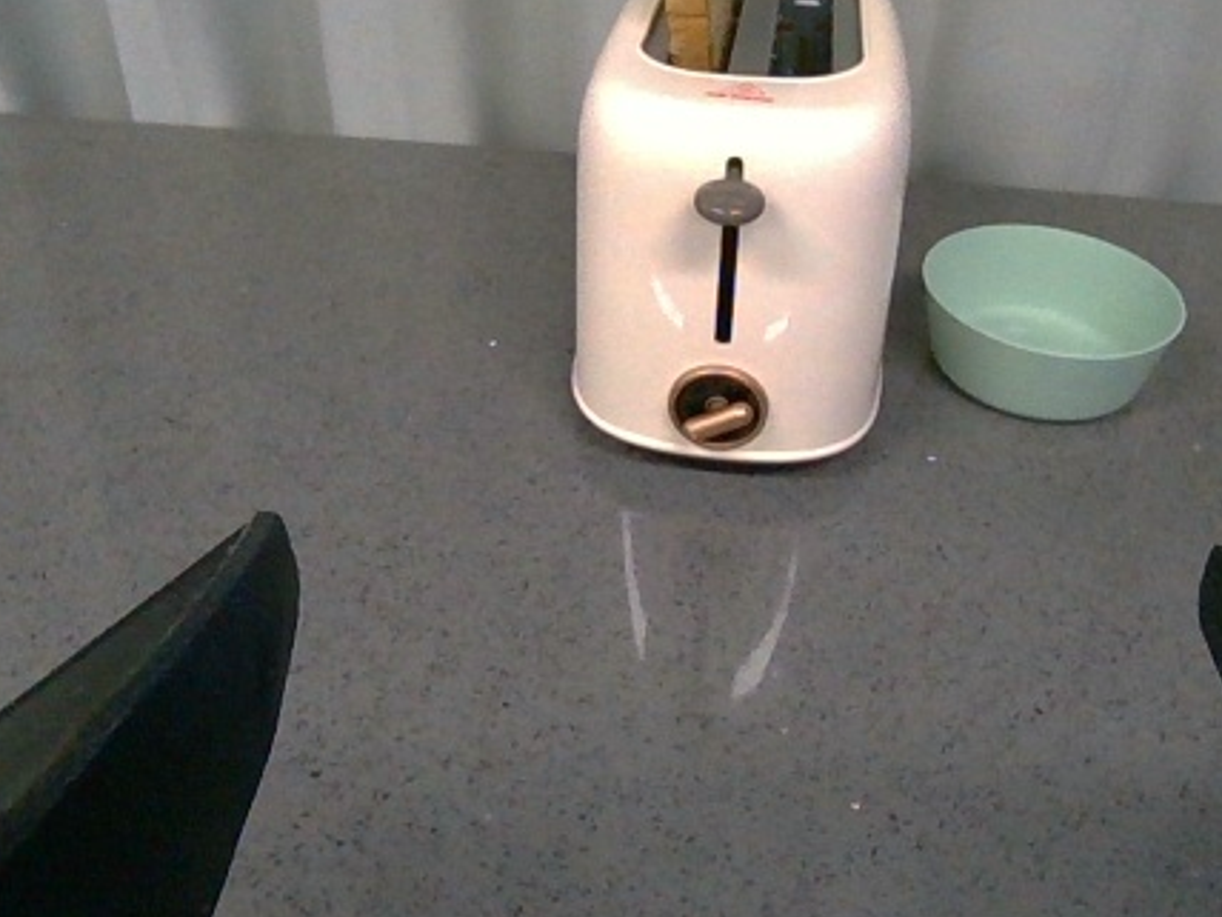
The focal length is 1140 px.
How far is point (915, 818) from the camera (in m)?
0.347
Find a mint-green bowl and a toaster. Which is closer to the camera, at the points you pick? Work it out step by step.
Mint-green bowl: pixel (1052, 321), depth ≈ 58.9 cm
Toaster: pixel (740, 238), depth ≈ 41.1 cm
Comparison: 41.1 < 58.9
Answer: toaster
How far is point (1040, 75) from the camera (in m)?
0.705
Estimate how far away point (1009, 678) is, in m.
0.394
